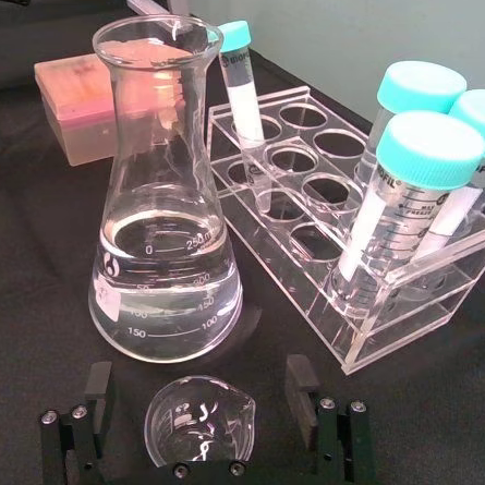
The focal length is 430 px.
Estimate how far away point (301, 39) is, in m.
0.82
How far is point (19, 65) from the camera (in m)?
0.48
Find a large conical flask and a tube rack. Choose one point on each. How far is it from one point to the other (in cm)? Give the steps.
Large conical flask: at (164, 235), depth: about 18.4 cm
Tube rack: at (348, 235), depth: about 20.1 cm
Offset in the image plane: about 8.6 cm
Depth offset = 20.1 - 18.4 = 1.7 cm
Distance = sqrt(offset in the image plane^2 + depth offset^2) = sqrt(8.6^2 + 1.7^2) = 8.8 cm
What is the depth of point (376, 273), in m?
0.18
